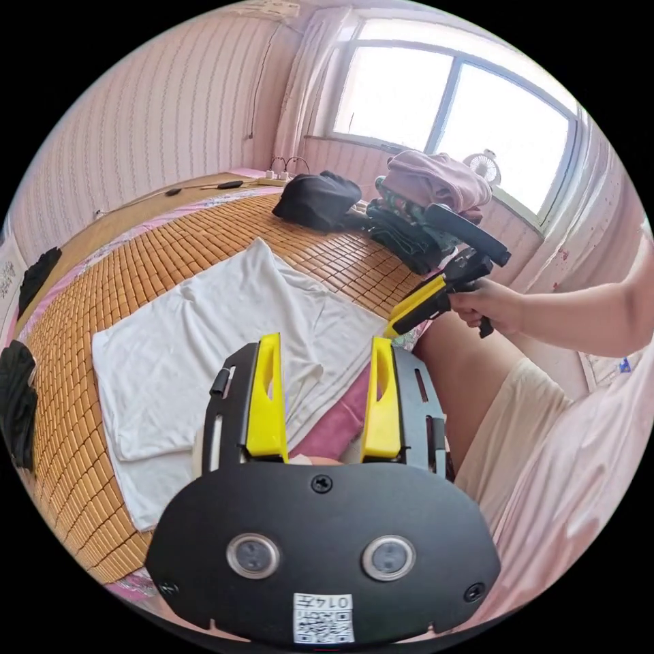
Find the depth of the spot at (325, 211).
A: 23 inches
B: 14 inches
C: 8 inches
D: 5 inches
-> A
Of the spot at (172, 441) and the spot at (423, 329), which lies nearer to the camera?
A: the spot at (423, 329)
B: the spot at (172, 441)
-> B
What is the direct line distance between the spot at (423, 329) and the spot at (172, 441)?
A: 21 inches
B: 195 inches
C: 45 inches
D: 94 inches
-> A
